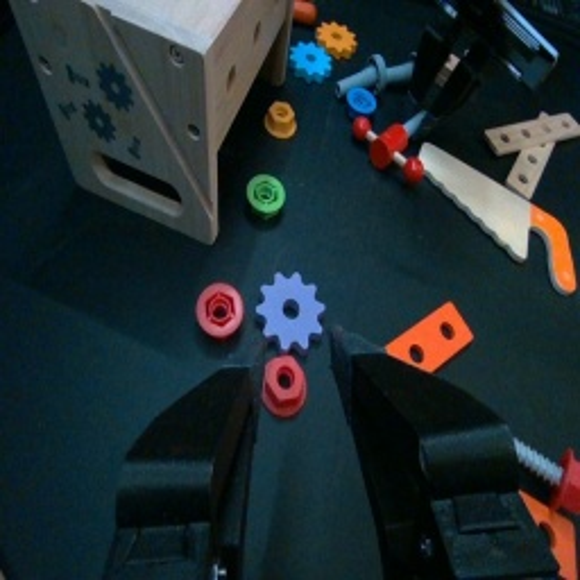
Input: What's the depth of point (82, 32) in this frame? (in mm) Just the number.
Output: 183
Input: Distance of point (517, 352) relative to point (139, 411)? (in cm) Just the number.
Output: 26.1
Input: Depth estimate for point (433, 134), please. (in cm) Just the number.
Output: 34.3
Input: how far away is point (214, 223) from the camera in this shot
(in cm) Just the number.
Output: 24.9
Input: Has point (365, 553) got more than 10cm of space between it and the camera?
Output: Yes
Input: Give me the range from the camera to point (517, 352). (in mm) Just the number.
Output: 258
